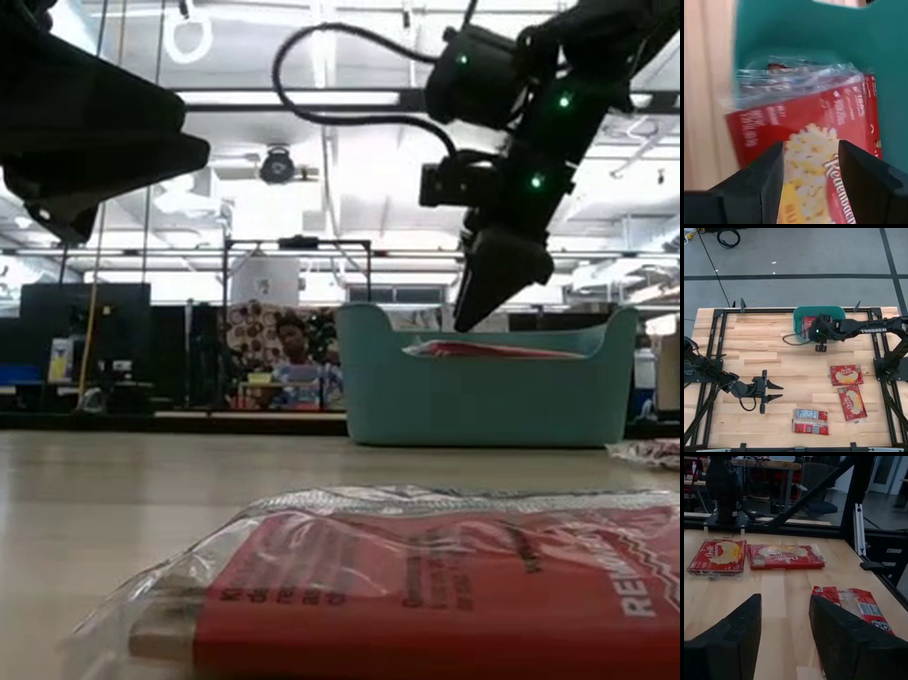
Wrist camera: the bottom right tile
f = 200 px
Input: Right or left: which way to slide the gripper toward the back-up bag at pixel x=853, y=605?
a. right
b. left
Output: a
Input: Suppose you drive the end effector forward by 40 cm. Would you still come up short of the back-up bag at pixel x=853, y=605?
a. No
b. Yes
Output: a
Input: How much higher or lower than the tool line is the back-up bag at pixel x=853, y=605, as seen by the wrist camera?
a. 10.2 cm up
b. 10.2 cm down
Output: b
